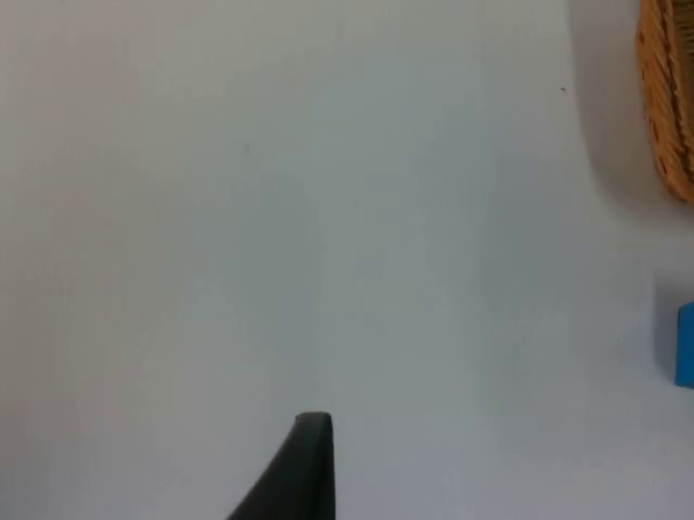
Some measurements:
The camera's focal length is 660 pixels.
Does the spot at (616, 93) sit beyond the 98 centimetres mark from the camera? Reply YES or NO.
NO

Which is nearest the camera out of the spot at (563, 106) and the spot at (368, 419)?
spot at (368, 419)

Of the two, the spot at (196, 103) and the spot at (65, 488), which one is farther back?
spot at (196, 103)

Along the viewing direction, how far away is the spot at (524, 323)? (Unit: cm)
39.0

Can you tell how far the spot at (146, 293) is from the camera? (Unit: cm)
37.0

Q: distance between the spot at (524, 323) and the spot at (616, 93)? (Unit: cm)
17.4

